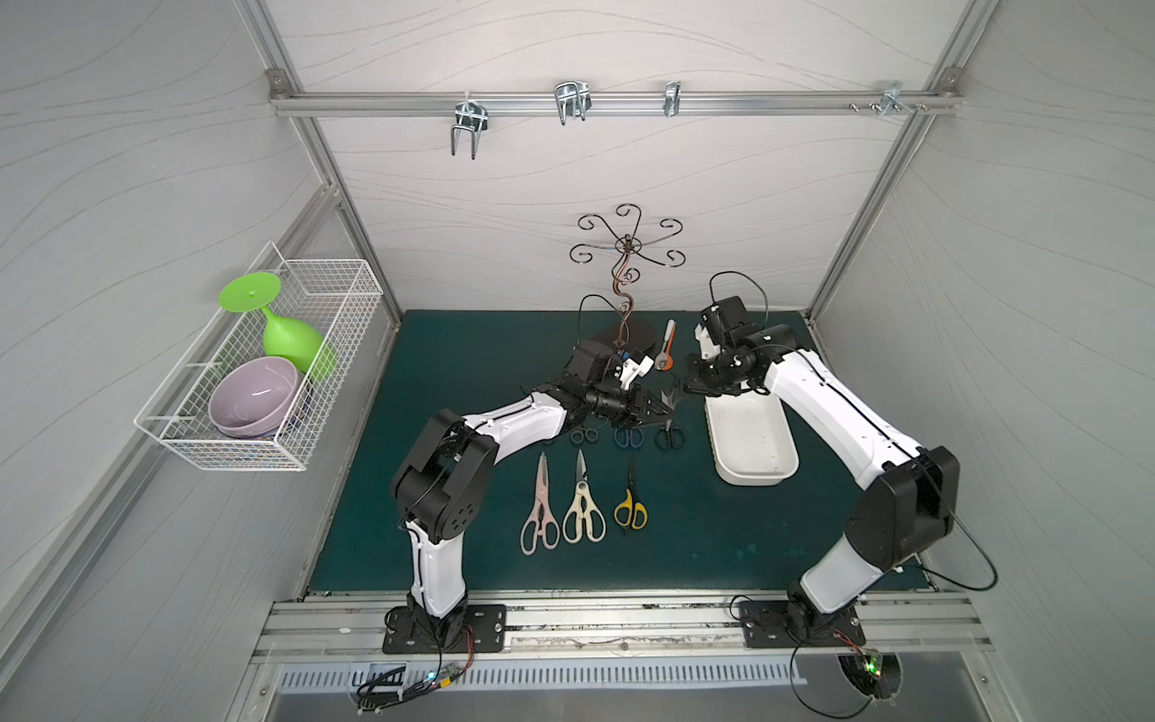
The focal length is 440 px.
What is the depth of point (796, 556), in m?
0.829
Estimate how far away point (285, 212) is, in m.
0.818
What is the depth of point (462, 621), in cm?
68.5
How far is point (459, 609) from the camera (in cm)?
67.2
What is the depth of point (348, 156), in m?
0.914
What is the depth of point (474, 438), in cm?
54.2
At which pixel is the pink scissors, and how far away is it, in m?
(544, 524), 0.864 m
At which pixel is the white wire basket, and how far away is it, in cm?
(263, 381), 62.9 cm
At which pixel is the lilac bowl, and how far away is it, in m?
(262, 391), 0.646 m
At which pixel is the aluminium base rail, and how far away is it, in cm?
(576, 627), 76.6 cm
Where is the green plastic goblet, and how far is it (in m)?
(315, 357), 0.627 m
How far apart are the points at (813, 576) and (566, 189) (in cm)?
85.6
